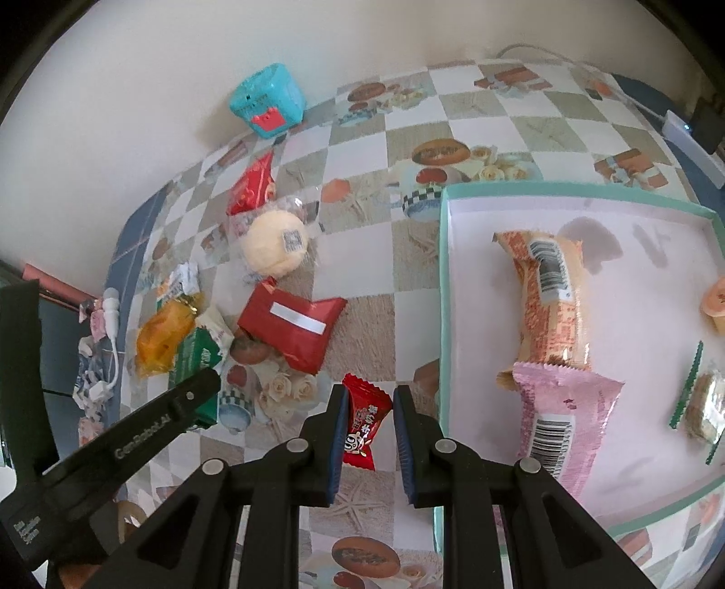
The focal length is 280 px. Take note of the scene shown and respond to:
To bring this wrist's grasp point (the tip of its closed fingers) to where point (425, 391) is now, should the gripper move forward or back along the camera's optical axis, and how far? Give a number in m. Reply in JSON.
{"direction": "forward", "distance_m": 0.043}

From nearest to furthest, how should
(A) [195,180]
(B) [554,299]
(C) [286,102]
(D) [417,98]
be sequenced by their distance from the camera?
1. (B) [554,299]
2. (D) [417,98]
3. (C) [286,102]
4. (A) [195,180]

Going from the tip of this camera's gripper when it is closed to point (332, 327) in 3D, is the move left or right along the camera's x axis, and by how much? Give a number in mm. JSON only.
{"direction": "left", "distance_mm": 26}

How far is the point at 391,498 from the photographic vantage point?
0.159 metres

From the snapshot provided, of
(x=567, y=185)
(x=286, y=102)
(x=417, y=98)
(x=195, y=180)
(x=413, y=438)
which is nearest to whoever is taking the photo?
(x=413, y=438)

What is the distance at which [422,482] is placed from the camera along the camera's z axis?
2.59 inches

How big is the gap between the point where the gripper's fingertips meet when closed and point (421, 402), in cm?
5.6

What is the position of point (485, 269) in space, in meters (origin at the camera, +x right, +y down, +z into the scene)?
(0.080, -0.034, 0.176)

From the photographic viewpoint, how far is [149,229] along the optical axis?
40.5cm

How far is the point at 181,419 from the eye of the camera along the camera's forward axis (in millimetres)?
97

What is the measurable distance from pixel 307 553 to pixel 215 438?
0.136 m

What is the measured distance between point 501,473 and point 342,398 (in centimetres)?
6.4

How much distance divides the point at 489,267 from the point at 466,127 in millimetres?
160

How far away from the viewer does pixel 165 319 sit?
0.744 ft

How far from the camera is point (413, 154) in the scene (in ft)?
0.739

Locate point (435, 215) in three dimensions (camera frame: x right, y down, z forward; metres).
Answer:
(0.052, -0.080, 0.202)

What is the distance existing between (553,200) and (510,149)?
0.246ft

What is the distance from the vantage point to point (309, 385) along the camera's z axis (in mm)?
201

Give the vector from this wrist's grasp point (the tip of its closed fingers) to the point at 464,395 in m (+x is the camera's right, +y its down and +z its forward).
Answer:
(0.059, 0.011, 0.032)

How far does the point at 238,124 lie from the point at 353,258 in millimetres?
378

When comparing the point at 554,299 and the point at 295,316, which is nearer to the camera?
the point at 554,299

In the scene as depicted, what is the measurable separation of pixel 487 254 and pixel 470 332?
2.24 inches

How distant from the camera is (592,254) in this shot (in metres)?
0.149

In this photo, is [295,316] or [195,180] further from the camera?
[195,180]

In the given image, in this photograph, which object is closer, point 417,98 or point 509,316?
point 509,316

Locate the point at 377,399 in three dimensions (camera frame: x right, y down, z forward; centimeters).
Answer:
(0.4, 3.6, 12.1)

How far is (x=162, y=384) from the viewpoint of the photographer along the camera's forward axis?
269 mm
